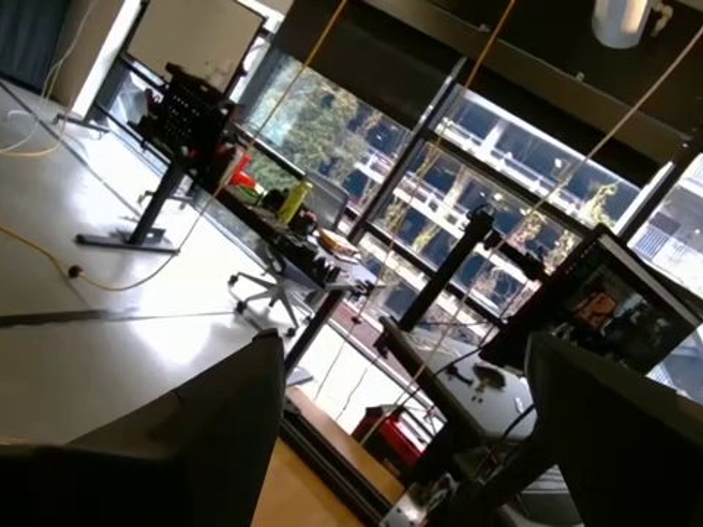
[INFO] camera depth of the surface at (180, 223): 374 cm
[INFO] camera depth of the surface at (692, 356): 302 cm
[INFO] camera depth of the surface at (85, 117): 466 cm
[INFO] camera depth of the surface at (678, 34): 286 cm
